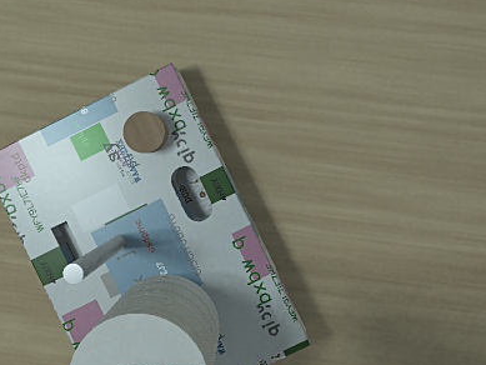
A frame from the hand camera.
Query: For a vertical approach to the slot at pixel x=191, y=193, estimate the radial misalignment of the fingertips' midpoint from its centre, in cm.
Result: 3.4
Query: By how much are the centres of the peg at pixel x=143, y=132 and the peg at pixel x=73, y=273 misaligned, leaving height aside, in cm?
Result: 3.9
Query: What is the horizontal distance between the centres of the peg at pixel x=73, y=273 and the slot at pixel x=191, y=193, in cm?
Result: 3.0
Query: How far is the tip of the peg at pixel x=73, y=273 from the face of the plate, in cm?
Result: 6.3
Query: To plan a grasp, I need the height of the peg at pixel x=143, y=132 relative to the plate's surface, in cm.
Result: 1.0
